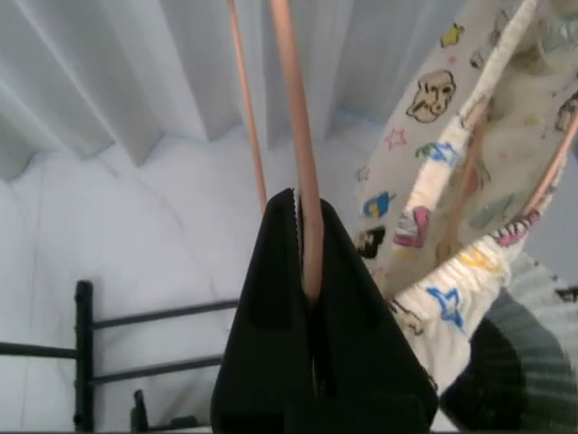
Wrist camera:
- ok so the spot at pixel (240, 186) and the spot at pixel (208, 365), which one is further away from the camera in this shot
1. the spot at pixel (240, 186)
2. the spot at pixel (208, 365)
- 1. the spot at pixel (240, 186)
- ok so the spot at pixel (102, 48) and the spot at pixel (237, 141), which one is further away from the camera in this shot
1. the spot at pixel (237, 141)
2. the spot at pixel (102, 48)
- 1. the spot at pixel (237, 141)
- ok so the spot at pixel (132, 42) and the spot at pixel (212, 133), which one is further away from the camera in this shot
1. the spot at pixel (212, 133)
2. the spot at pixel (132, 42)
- 1. the spot at pixel (212, 133)
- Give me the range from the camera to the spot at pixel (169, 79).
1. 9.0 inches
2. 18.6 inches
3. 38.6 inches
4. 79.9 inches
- 3. 38.6 inches
